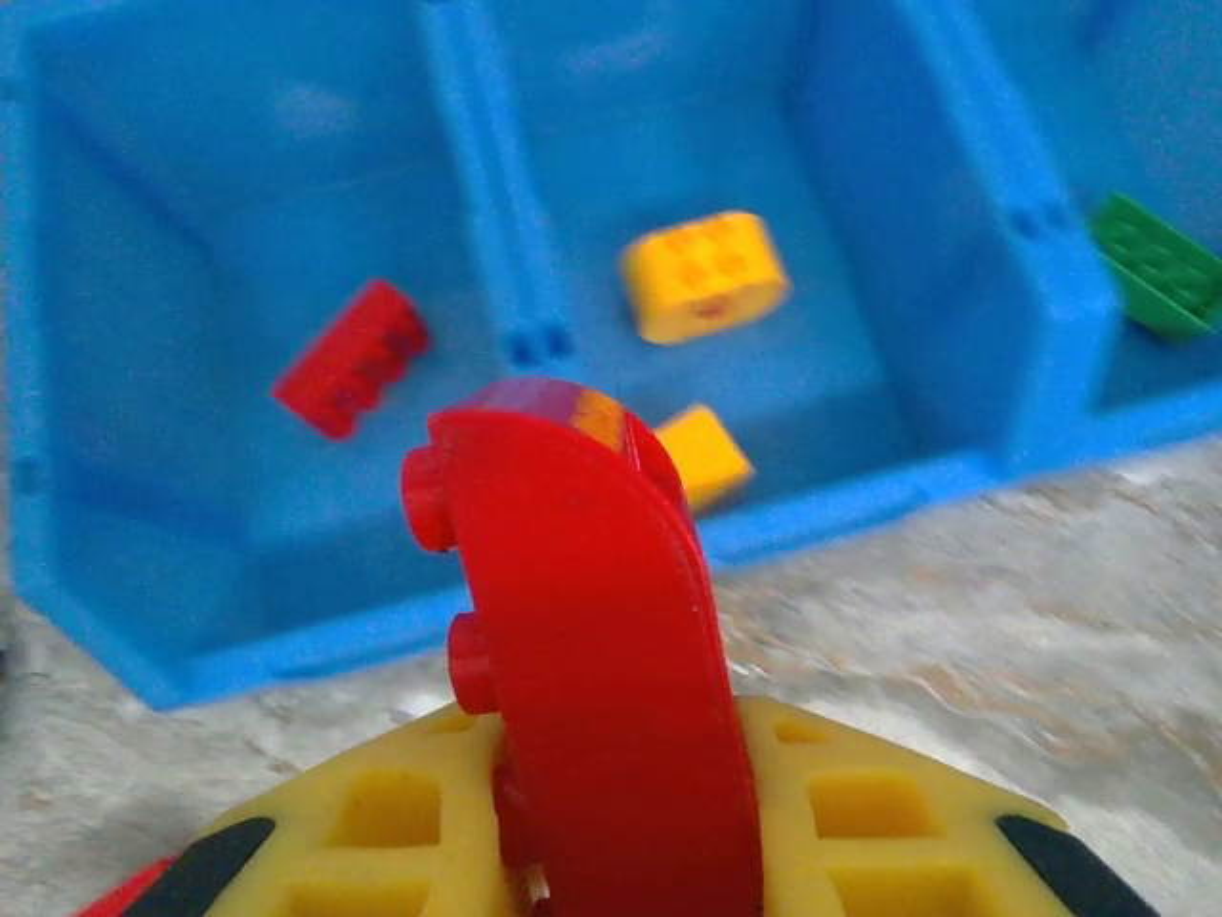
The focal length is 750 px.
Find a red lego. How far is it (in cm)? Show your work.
Position in the image: (379, 333)
Endpoints: (304, 420), (409, 301)
Size in the image = √((409 − 304)² + (420 − 301)²) = 159 px
Real size ≈ 6.3 cm
Distance from the camera = focal length × real size / size in the image = 750 × 6.3 / 159 = 29.7 cm
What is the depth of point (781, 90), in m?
0.354
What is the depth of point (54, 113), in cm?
25.3
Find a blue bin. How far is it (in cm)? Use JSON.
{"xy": [222, 163], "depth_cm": 31.7}
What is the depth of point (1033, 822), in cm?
6.0
